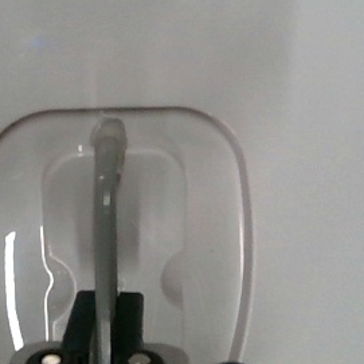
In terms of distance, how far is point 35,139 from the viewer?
0.210m

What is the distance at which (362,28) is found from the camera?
8.80 inches

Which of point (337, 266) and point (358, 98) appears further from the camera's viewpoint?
point (337, 266)

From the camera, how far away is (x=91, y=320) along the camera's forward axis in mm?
147

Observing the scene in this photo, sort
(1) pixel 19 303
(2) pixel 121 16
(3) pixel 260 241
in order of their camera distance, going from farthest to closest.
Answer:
1. (3) pixel 260 241
2. (1) pixel 19 303
3. (2) pixel 121 16

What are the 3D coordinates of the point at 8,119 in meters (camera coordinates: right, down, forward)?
(-0.070, -0.025, 0.205)

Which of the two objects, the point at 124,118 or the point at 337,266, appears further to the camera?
the point at 337,266

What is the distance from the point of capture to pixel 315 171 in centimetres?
23.8

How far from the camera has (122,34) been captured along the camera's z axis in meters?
0.202

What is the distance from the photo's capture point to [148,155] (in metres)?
0.221

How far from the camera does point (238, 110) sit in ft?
0.735

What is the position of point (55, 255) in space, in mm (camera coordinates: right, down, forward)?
(-54, 31, 219)

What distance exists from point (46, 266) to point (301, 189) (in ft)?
0.385

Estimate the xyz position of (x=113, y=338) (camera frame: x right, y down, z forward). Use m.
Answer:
(-0.018, 0.040, 0.136)

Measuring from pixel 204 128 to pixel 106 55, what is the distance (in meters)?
0.053

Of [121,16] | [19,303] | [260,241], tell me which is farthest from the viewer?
[260,241]

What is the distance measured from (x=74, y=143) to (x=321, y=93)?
0.108 m

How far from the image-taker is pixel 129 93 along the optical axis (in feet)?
0.693

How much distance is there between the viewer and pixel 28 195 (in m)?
0.214

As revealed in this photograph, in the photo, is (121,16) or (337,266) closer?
(121,16)

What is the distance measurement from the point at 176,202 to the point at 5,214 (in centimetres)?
7.3

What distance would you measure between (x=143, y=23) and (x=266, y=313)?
0.473 ft

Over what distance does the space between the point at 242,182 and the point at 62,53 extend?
0.095 m
